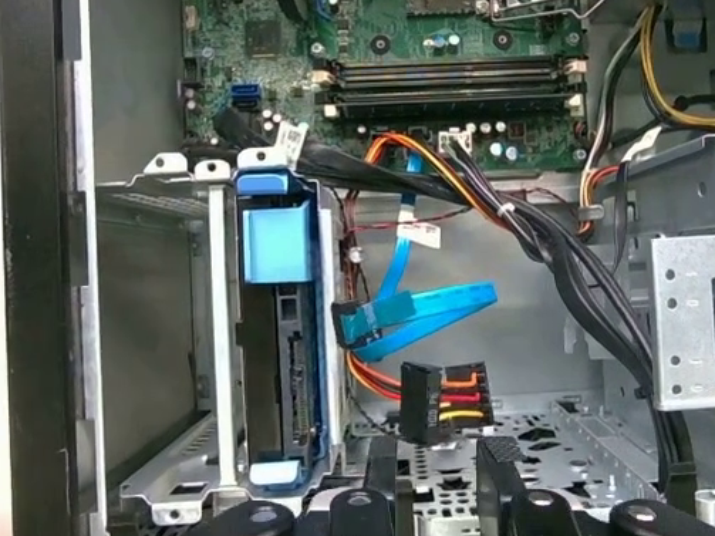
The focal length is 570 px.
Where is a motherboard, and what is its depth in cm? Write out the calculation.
Location: (344, 17)
Opposite edges: (185, 36), (584, 36)
Apparent span = 584 - 185 = 399 px
Real span ~ 24.4 cm
Distance from the camera = focal length * real span / apparent span = 570 * 24.4 / 399 = 34.9 cm
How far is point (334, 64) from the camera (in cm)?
32.7
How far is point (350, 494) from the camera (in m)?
0.116
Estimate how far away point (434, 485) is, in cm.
23.5
